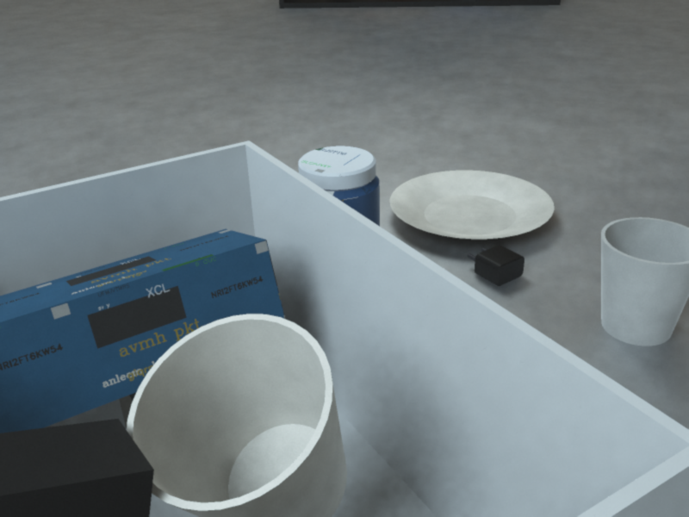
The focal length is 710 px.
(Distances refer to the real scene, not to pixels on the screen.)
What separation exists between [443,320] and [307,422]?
0.288 feet

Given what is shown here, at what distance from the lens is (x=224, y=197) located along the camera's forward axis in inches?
20.90

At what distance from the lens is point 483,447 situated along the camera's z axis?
0.36 m

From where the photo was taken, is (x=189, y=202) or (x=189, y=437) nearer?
(x=189, y=437)

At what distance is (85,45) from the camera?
5.289ft

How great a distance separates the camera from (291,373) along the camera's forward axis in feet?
1.11

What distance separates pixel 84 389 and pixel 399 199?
18.46 inches

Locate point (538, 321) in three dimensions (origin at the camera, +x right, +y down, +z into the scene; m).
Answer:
(0.167, 0.054, 0.607)

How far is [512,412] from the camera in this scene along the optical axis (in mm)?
331

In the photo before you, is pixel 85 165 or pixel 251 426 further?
pixel 85 165

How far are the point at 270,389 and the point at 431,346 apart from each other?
0.291 feet

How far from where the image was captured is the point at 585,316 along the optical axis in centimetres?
61.2

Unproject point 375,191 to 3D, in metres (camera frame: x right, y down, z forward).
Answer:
(0.024, -0.053, 0.563)

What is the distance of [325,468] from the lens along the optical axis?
0.973ft

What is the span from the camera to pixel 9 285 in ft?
1.55

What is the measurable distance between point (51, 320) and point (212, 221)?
0.568ft

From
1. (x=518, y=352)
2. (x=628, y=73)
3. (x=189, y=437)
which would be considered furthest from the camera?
(x=628, y=73)
